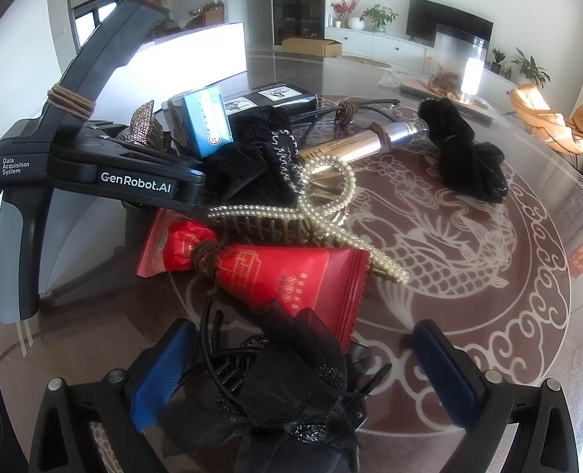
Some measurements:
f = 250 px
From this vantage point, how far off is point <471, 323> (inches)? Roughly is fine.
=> Estimated at 4 in.
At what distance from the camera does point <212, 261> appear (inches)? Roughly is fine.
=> 4 in from the camera.
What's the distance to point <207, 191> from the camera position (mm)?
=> I'd say 134 mm.
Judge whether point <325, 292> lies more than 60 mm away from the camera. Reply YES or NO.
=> YES.
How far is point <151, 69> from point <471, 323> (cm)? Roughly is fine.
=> The distance is about 41 cm.
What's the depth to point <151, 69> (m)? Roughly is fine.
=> I'd estimate 0.24 m.
